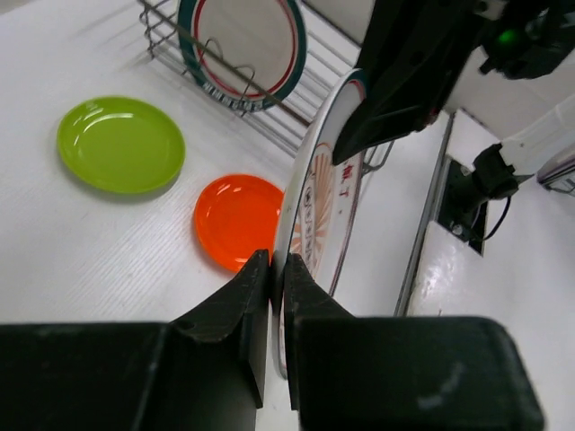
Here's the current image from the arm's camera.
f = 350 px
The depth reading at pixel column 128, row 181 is 17.4 inches.
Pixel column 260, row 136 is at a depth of 22.6 inches.
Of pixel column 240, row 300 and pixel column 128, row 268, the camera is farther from pixel column 128, row 268.
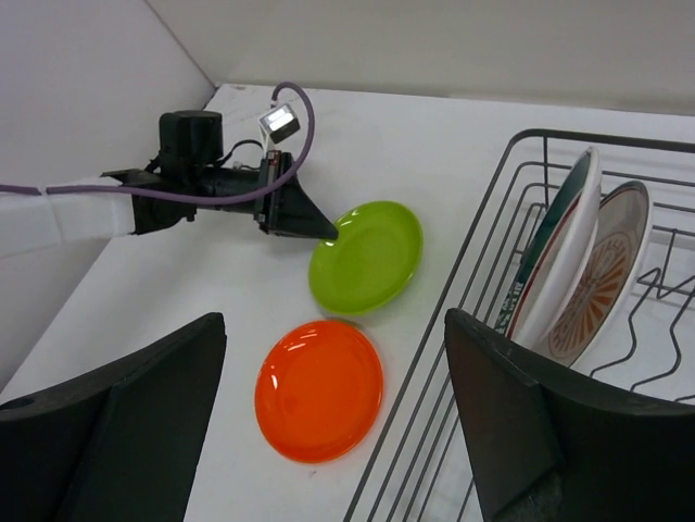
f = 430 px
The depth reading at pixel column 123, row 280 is 27.0 inches.
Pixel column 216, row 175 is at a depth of 19.8 inches.
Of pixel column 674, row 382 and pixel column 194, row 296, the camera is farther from pixel column 194, row 296.
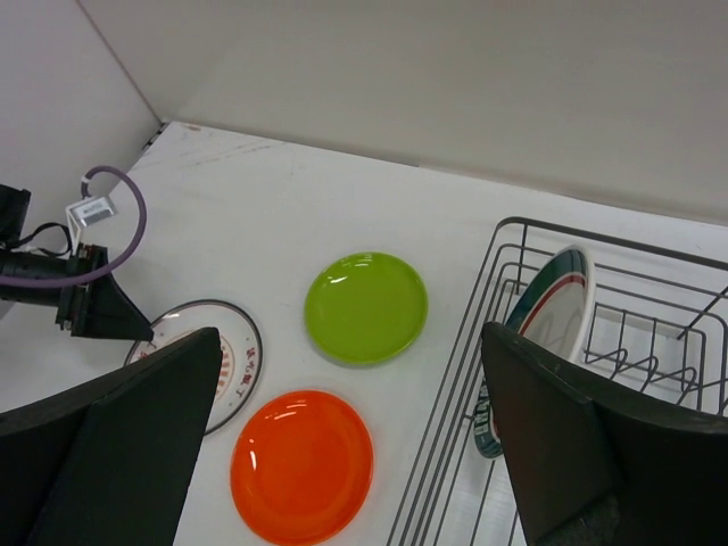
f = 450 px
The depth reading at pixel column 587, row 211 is 23.1 inches.
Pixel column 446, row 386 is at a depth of 19.5 inches.
